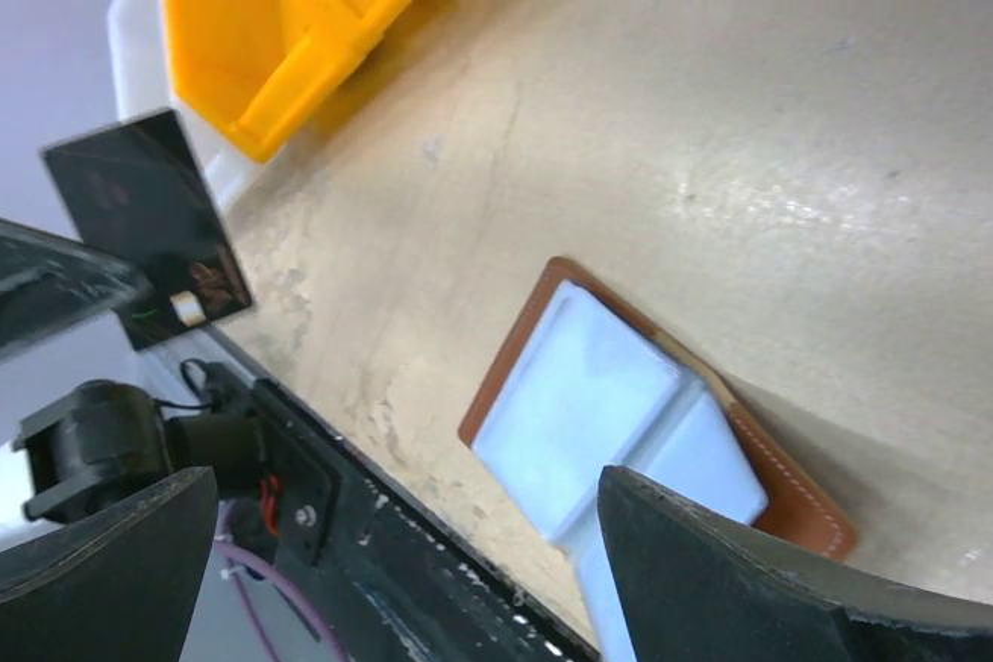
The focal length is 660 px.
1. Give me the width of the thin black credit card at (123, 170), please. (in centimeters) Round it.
My estimate is 5 cm.
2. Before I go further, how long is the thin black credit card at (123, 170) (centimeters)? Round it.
Best guess, 8 cm.
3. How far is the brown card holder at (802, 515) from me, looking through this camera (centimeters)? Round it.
20 cm from the camera.
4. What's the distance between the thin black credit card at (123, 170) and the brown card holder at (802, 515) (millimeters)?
Approximately 267 mm.
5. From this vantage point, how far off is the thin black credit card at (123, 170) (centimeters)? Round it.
The depth is 25 cm.
